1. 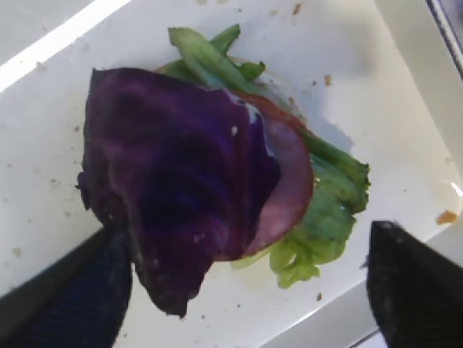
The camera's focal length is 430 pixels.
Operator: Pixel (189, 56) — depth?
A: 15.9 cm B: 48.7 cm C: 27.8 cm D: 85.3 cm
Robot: A
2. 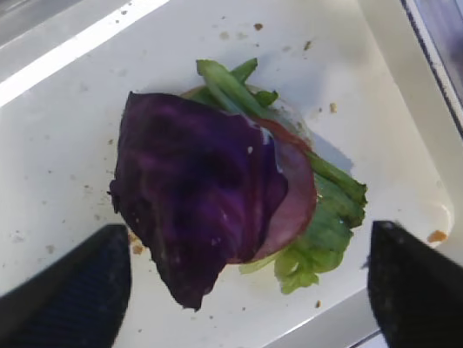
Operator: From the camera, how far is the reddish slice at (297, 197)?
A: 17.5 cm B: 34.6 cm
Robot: A
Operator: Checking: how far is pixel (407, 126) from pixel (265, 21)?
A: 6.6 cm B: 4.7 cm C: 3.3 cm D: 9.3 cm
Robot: D
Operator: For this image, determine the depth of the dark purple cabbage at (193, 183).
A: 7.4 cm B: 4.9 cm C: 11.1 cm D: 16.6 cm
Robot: D
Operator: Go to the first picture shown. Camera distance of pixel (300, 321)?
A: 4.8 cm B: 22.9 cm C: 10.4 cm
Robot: B
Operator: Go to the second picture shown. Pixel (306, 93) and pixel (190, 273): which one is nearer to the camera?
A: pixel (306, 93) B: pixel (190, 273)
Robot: B
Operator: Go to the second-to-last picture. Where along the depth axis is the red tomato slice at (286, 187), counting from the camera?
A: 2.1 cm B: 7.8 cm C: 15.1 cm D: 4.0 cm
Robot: C
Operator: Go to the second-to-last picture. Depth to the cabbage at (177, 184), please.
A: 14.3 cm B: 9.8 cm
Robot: A
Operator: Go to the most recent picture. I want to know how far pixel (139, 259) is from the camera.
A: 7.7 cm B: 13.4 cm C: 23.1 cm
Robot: C
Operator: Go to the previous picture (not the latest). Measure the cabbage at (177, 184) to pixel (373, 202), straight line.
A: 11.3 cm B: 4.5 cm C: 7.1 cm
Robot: A
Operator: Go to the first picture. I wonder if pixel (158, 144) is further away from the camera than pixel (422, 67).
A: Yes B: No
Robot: B
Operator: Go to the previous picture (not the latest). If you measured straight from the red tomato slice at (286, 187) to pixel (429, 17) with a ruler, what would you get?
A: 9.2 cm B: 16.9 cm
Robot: A
